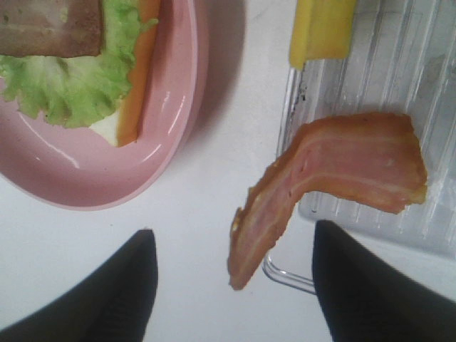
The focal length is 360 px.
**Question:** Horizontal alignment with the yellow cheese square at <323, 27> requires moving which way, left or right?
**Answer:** right

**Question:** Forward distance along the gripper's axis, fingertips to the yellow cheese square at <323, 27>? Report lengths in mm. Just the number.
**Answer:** 48

